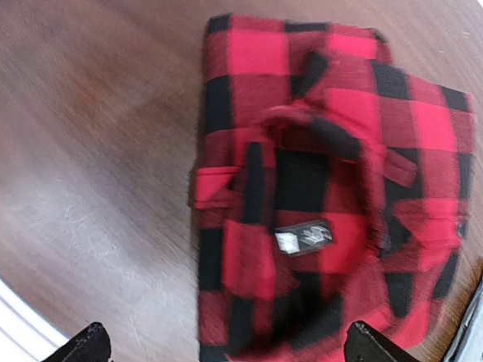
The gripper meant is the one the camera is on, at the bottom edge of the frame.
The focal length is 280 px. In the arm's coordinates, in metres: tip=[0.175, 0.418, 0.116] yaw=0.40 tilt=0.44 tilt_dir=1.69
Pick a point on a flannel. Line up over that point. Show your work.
Flannel: at (323, 131)
Spot straight below the gripper: (213, 287)
Offset right in the picture ≈ 0.058 m
Offset up in the picture ≈ 0.087 m
Picture right, in the arm's axes = (cos(yaw), sin(yaw)) = (cos(0.40), sin(0.40)) = (0.921, 0.389)
Picture up, in the arm's axes = (-sin(yaw), cos(yaw)) = (-0.389, 0.921)
Move = offset right · picture right + offset up · picture up = 0.058 · (0.921, 0.389) + 0.087 · (-0.389, 0.921) = (0.020, 0.103) m
Target = tip + move = (0.175, 0.418) + (0.020, 0.103) = (0.195, 0.521) m
Length of the move = √(0.020² + 0.103²) = 0.105 m
Lined up to begin with (within 0.02 m)? 0.105 ≥ 0.02, so no
